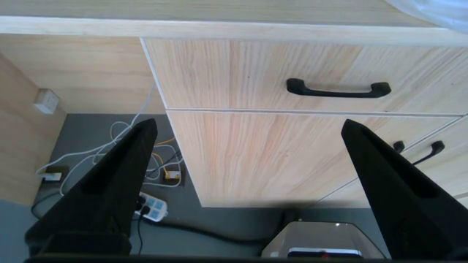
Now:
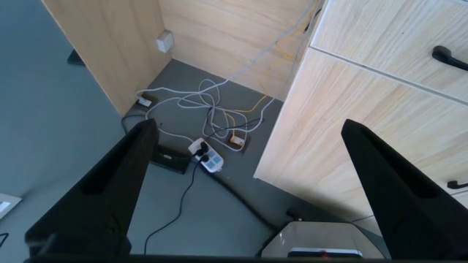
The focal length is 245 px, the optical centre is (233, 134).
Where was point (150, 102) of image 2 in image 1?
[60, 174]
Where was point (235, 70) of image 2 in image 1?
[140, 103]
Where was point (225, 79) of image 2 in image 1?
[136, 115]
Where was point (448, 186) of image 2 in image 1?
hidden
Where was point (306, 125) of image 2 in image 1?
[216, 163]
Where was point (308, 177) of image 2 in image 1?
[250, 193]
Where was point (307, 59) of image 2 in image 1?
[173, 119]
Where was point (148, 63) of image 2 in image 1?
[35, 134]
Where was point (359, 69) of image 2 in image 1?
[230, 114]
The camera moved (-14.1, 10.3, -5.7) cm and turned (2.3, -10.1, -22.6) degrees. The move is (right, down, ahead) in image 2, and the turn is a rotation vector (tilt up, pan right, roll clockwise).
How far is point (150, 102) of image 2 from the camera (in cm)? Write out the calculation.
Same point in image 1: (60, 174)
Lens distortion: small
Corrected for the turn = (60, 174) rotated by (-2.3, 10.1, 22.6) degrees = (113, 124)
Shift in x = 113 - 150 = -37 px
Pixels from centre = 113 - 233 = -120 px
Depth = (focal length * move right - pixels from centre * move ahead) / shift = (245 * (-14.1) - (-120) * (-5.7)) / (-37) = (-3454.5 - 684) / (-37) = -4138.5 / (-37) = 111.9 cm
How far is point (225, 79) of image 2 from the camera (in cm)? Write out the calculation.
Same point in image 1: (136, 115)
Lens distortion: small
Corrected for the turn = (136, 115) rotated by (-2.3, 10.1, 22.6) degrees = (194, 100)
Shift in x = 194 - 225 = -31 px
Pixels from centre = 194 - 233 = -39 px
Depth = (focal length * move right - pixels from centre * move ahead) / shift = (245 * (-14.1) - (-39) * (-5.7)) / (-31) = (-3454.5 - 222.3) / (-31) = -3676.8 / (-31) = 118.6 cm
